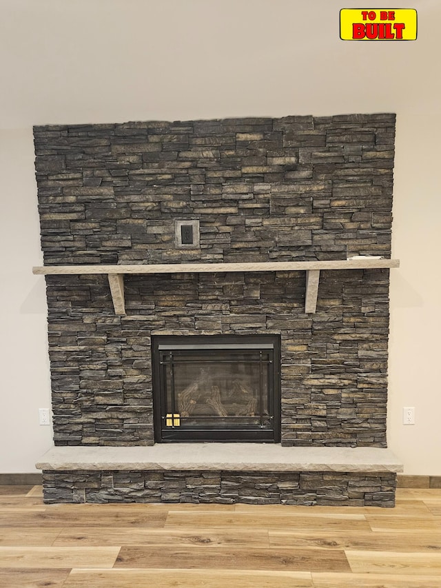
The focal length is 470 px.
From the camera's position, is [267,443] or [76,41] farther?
[267,443]

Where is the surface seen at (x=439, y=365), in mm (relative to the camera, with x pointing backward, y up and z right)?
(-2824, -431, 1328)

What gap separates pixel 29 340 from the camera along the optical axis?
293 centimetres

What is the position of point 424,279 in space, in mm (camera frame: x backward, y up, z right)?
(-2789, 87, 1225)

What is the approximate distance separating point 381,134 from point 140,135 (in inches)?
54.6

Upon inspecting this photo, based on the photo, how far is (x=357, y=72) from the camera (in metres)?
2.30

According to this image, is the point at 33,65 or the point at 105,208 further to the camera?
the point at 105,208

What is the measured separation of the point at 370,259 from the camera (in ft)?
8.48

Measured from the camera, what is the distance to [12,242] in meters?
2.87

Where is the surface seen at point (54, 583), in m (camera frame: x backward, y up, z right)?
(-2.08, -1.30, -0.74)

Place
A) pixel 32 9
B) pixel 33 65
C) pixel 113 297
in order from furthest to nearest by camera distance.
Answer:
pixel 113 297, pixel 33 65, pixel 32 9

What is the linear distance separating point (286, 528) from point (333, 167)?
200 centimetres

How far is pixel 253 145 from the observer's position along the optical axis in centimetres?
269

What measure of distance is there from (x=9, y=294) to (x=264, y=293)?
159 centimetres

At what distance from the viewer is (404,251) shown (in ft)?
9.10

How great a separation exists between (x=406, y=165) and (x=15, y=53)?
84.3 inches

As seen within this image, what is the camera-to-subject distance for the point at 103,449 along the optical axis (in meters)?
2.85

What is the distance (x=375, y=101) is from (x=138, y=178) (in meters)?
1.40

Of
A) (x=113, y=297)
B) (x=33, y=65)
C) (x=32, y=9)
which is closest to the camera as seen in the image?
(x=32, y=9)

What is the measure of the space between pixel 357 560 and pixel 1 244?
8.61ft

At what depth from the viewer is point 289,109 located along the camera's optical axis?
8.59 ft

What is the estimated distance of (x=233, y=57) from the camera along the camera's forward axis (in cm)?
216

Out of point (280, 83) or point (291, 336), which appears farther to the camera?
point (291, 336)
